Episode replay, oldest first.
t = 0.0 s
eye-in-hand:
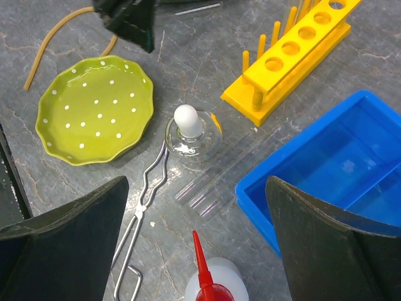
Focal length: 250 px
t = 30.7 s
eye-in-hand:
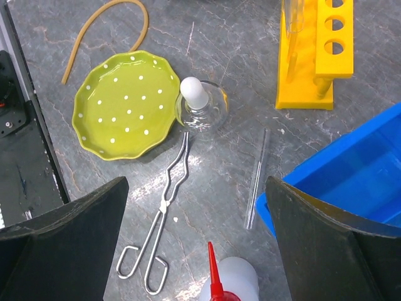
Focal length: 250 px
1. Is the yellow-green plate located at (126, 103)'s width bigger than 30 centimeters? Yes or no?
no
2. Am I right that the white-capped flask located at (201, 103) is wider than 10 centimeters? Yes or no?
no
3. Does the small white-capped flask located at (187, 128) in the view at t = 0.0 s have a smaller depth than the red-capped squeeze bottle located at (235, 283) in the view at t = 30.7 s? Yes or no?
no
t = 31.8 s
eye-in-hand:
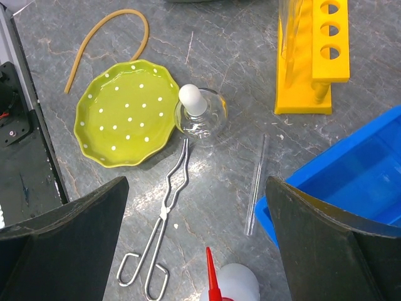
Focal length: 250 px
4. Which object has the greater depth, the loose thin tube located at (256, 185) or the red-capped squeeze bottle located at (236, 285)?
the loose thin tube
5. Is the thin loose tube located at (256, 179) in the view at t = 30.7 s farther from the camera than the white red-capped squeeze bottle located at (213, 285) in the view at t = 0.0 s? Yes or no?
yes
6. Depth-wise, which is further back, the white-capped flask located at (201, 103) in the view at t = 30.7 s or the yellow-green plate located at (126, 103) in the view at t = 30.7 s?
the yellow-green plate
